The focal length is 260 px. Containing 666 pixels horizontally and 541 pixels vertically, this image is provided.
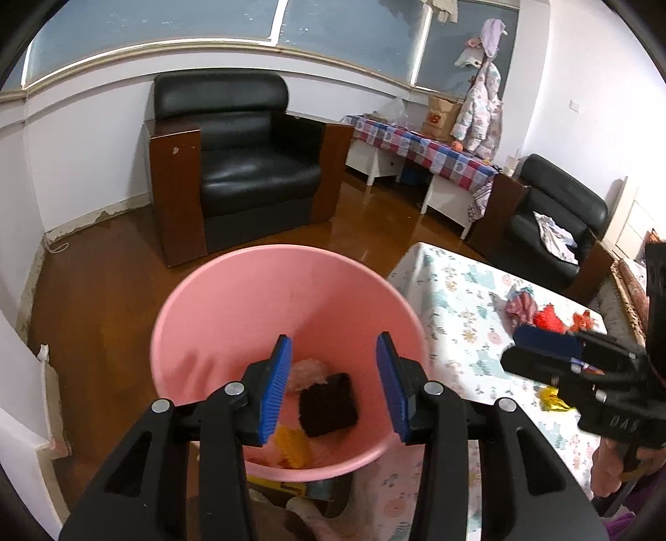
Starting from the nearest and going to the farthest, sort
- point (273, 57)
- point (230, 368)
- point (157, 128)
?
point (230, 368)
point (157, 128)
point (273, 57)

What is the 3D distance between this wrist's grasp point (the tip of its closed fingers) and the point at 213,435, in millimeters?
83

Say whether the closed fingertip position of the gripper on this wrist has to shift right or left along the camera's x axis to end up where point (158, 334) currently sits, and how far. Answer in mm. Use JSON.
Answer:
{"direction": "left", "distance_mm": 131}

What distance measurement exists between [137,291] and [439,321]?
0.998m

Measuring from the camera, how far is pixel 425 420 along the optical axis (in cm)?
6.6

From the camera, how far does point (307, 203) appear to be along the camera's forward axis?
3.924ft

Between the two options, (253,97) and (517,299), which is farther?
(253,97)

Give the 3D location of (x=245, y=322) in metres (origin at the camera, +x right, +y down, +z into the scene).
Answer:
(-0.106, 0.057, 0.289)

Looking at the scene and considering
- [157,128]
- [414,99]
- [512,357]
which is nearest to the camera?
[512,357]

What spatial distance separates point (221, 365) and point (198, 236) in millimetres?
785

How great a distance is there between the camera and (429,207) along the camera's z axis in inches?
71.55

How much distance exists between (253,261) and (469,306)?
0.276m

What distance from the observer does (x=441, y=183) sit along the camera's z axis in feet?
5.079

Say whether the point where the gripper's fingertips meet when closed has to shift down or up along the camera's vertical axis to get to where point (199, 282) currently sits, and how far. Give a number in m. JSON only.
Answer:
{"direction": "up", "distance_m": 0.027}

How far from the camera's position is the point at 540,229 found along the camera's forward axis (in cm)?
112.2

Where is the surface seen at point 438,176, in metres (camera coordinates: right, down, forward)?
(0.704, -0.662, 1.545)

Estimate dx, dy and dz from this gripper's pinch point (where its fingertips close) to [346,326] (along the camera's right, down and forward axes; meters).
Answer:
(0.015, 0.025, 0.159)

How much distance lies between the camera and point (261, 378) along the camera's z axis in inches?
3.38

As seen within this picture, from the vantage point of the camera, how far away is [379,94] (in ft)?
6.154

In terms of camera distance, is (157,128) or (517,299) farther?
(157,128)

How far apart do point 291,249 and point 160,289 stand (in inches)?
32.17

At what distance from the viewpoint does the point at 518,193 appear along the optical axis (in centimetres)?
112.0

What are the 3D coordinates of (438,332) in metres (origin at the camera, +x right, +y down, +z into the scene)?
(0.113, 0.063, 0.256)

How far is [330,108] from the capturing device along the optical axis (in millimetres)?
1709

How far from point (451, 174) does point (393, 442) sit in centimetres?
166.5

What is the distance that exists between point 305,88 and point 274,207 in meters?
1.087

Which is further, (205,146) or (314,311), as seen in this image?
(205,146)
